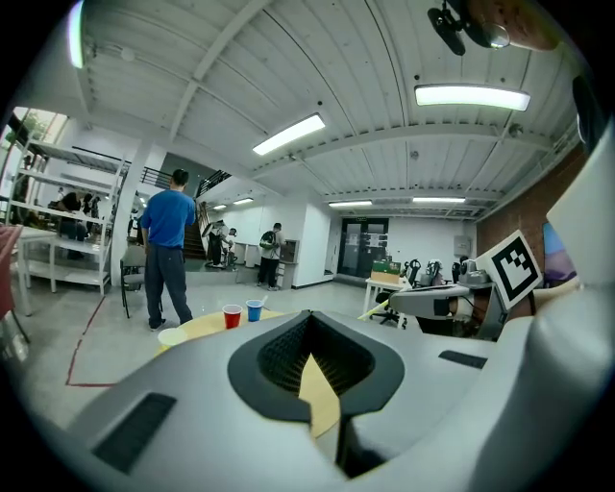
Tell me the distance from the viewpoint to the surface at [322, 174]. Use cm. It's about 346.6 centimetres away.
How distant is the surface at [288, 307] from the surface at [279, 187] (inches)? I'd say 141.8 inches.
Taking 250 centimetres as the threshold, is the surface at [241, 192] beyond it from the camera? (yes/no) yes
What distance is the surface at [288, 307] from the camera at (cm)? Roughly 268.0 centimetres.
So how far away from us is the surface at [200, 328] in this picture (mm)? Maybe 423 millimetres.
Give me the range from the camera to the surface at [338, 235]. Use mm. Depth: 5853 millimetres.
